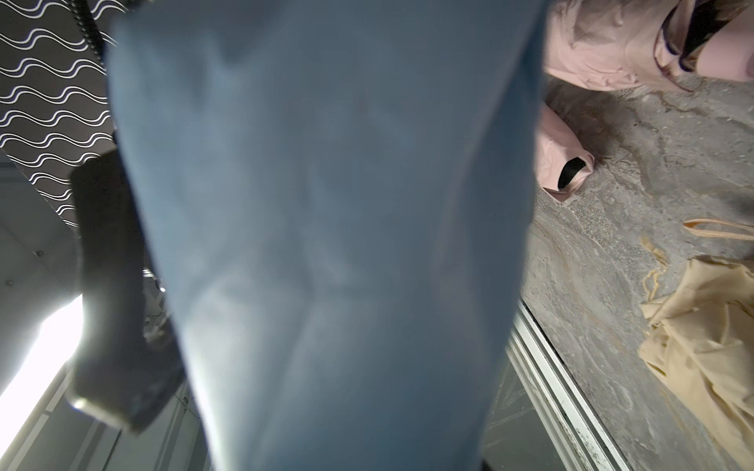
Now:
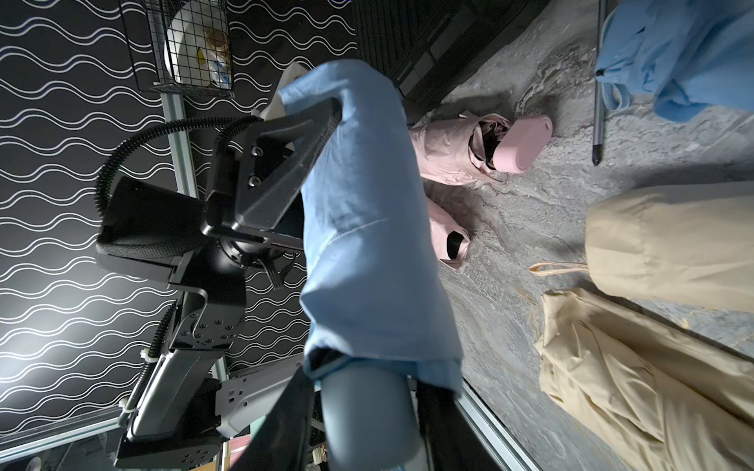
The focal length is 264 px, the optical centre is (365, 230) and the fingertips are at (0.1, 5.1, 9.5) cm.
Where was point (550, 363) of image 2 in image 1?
[666, 335]
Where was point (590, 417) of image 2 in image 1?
[701, 401]
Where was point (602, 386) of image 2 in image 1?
[742, 382]
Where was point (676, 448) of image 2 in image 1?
out of view
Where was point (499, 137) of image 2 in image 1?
[722, 14]
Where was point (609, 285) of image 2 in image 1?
out of view
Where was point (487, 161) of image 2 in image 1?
[683, 57]
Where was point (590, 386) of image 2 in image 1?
[722, 377]
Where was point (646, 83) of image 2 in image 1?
out of view
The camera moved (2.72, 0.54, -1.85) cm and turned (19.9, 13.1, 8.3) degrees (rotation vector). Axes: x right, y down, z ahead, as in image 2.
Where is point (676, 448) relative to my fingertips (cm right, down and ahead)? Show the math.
Same point in image 1: out of view, so can't triangulate
Depth by eye ≈ 15.6 cm
Right of the camera ≈ 18.4 cm
Down from the camera ≈ 12.0 cm
From the fingertips = (right, down, depth) - fingertips = (18.4, 12.0, 15.6) - (0.1, 5.1, 9.5) = (18.3, 6.9, 6.1) cm
Would the fingertips close on that exact spot? no
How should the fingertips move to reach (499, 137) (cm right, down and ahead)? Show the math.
Same point in image 1: (722, 14)
Lens distortion: small, but non-square pixels can throw off triangulation
Depth by eye ≈ 27.2 cm
Right of the camera ≈ 13.8 cm
Down from the camera ≈ -9.0 cm
From the fingertips = (right, down, depth) - fingertips = (13.8, -9.0, 27.2) - (0.1, 5.1, 9.5) = (13.7, -14.1, 17.7) cm
Would the fingertips close on that exact spot? no
